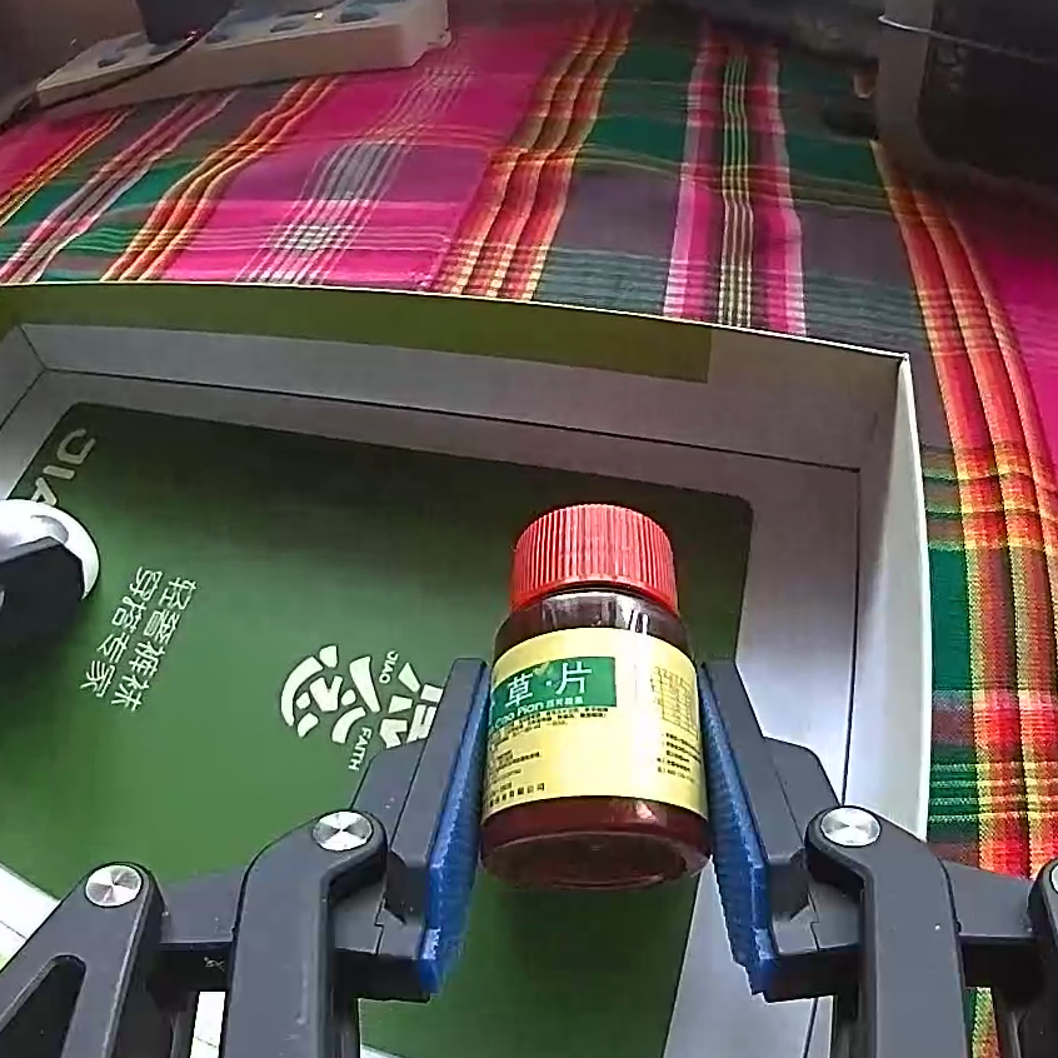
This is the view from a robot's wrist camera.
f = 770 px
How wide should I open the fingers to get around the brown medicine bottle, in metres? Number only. 0.029
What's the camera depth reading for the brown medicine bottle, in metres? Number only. 0.098
